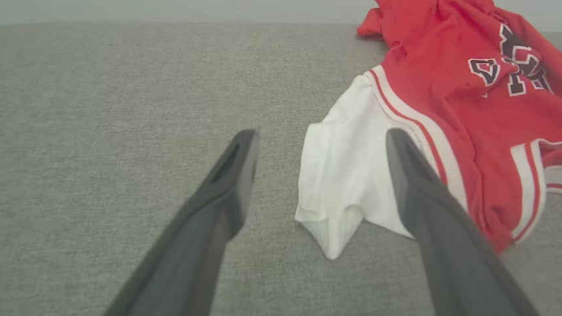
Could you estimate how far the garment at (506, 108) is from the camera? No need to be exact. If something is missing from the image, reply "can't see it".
It's about 24 cm away.
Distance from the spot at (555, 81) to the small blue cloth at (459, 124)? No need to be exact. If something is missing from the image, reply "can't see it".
can't see it
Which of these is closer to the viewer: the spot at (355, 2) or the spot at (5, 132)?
The spot at (5, 132).
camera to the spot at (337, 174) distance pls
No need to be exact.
It's about 19 cm away.
